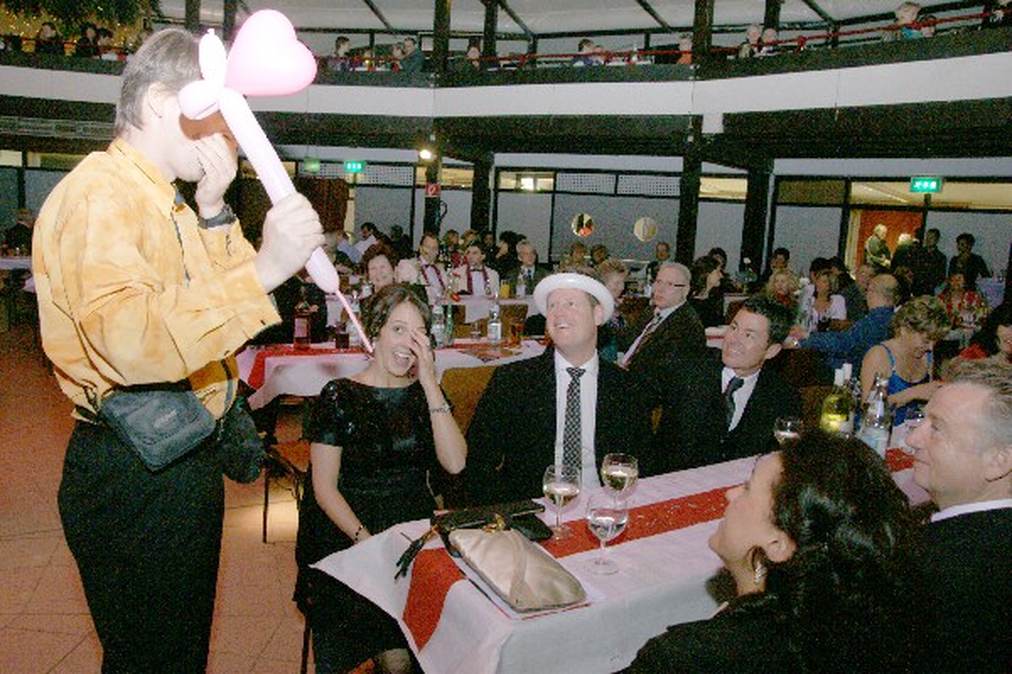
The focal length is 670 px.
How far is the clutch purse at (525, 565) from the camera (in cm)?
131.2
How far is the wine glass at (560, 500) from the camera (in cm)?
158.1
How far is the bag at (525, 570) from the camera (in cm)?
131.2
